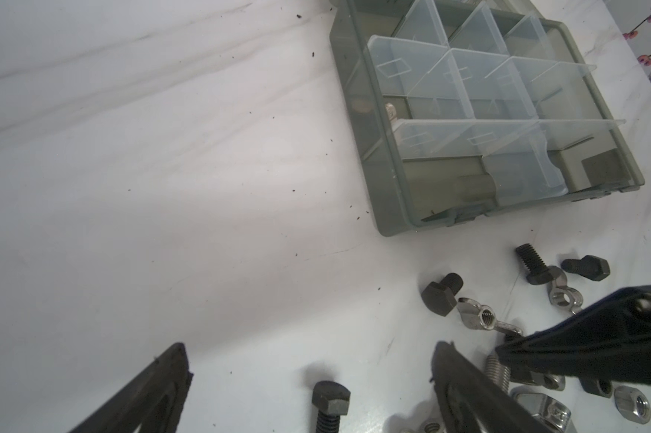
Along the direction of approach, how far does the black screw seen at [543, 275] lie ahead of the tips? ~0.115 meters
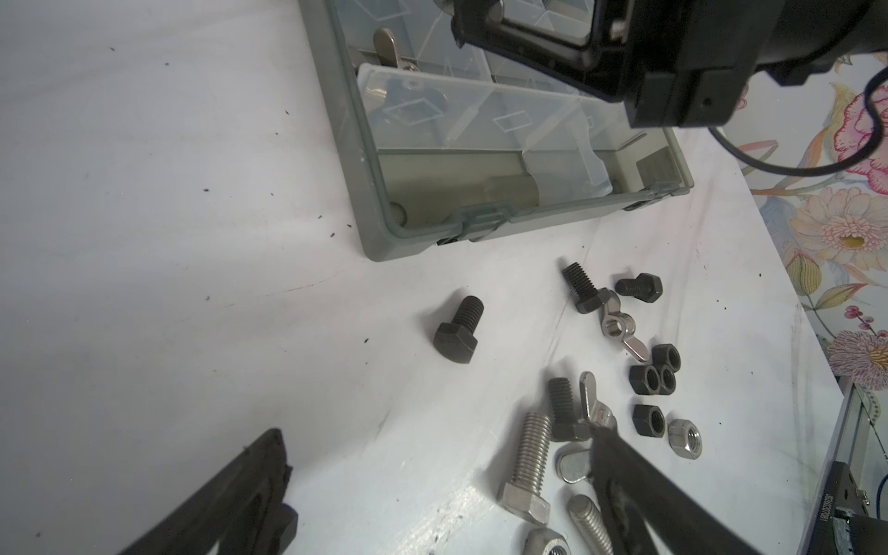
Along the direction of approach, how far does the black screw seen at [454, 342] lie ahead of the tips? ~0.066 meters
